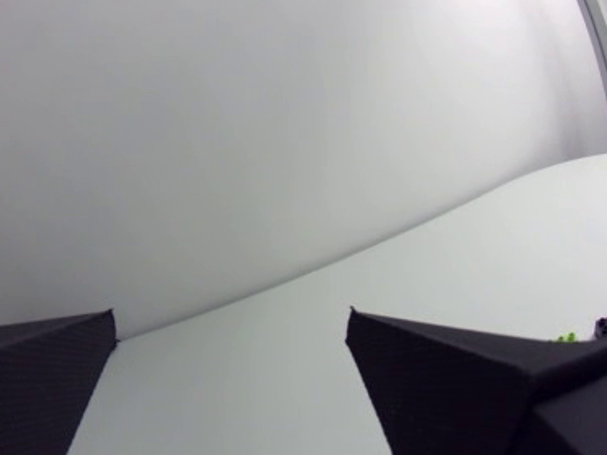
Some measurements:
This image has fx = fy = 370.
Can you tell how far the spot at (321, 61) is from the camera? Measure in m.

0.774

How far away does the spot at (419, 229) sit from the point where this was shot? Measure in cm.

87.5

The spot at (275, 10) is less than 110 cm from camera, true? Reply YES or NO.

YES

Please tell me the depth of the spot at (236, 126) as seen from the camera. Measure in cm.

76.5

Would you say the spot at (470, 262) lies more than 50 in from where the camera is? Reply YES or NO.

NO

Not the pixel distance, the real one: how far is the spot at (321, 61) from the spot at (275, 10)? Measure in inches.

6.1

